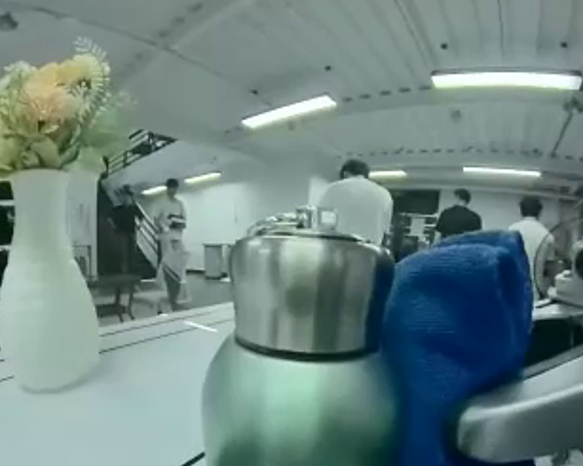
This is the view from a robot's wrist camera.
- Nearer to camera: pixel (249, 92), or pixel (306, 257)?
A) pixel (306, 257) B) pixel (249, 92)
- A) pixel (306, 257)
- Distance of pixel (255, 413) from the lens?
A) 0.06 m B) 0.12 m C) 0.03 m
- A) 0.06 m
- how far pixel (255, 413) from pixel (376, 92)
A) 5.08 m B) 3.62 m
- B) 3.62 m
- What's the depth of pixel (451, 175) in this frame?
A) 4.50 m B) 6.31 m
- A) 4.50 m
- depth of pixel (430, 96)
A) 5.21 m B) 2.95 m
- B) 2.95 m
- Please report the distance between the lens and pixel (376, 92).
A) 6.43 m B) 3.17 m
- B) 3.17 m
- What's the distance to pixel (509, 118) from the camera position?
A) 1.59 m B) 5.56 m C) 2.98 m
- C) 2.98 m
